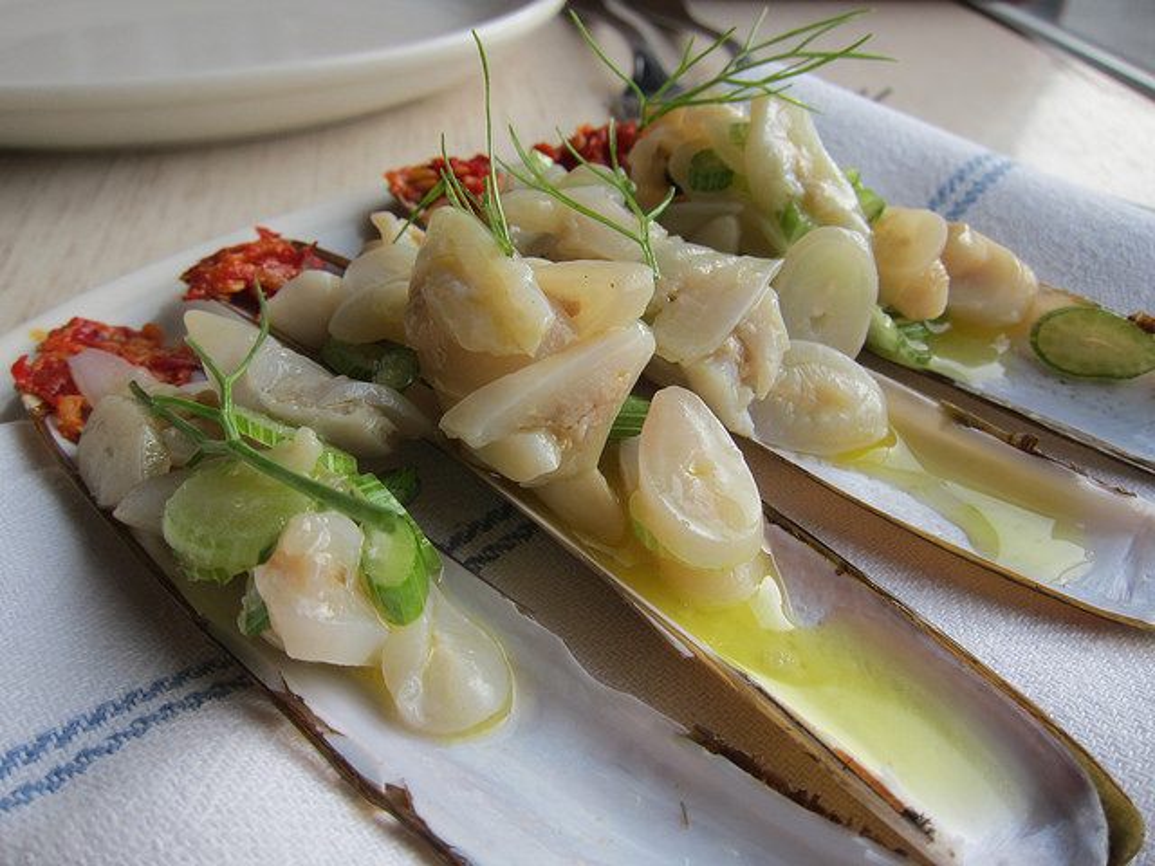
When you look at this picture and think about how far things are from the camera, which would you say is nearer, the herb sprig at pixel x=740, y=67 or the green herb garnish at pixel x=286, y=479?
The green herb garnish

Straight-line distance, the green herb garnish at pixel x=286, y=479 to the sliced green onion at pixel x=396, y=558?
1.5cm

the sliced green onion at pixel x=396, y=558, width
0.8cm

